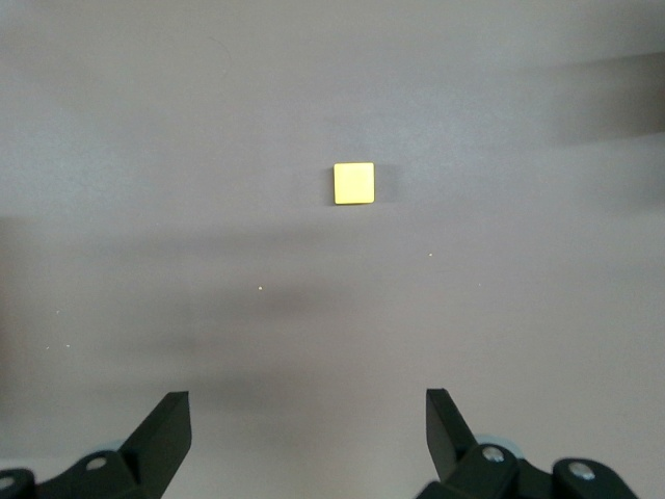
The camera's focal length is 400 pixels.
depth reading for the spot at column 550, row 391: 0.586 m
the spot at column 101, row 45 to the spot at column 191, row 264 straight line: 0.319 m
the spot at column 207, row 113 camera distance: 0.545 m
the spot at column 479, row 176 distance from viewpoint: 0.541 m
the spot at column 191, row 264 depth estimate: 0.581 m
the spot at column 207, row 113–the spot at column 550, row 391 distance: 0.629 m
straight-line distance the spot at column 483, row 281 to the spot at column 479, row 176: 0.146 m
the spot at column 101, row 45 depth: 0.537 m
